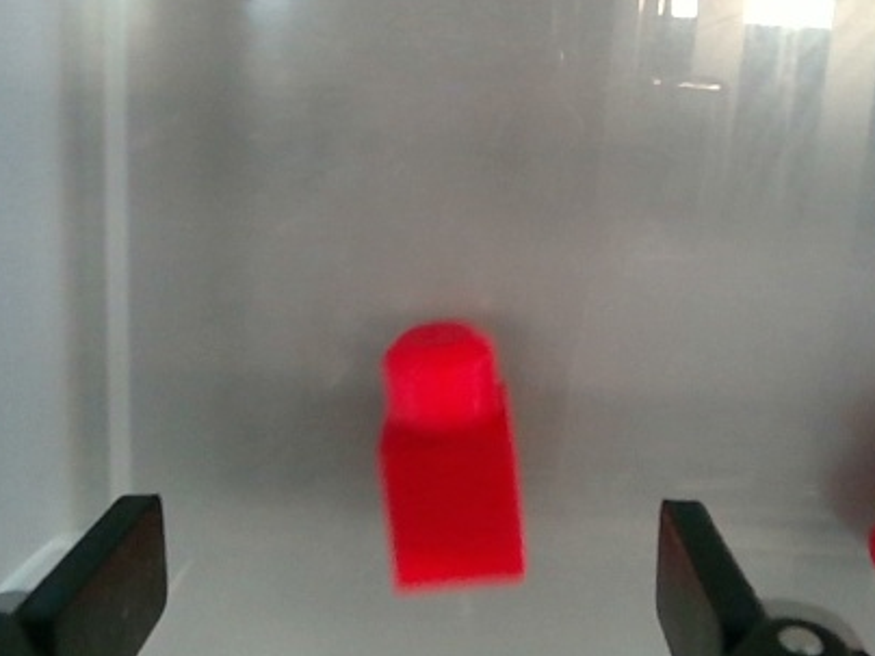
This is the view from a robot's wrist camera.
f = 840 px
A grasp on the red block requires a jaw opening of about 30 mm.
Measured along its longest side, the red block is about 60 mm.
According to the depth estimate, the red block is 184 mm from the camera.
